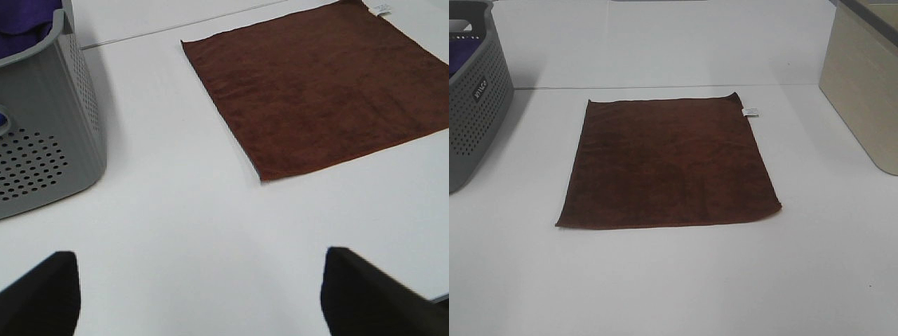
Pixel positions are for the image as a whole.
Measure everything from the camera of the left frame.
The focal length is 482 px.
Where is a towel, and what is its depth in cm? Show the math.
Location: (327, 88)
Edges: (220, 113), (436, 58)
Apparent size = √((436 - 220)² + (113 - 58)²) = 223 px
Real size ≈ 28.5 cm
Depth = focal length × real size / apparent size = 482 × 28.5 / 223 = 61.6 cm
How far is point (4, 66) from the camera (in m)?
0.32
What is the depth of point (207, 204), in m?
0.46
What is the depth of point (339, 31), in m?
0.67
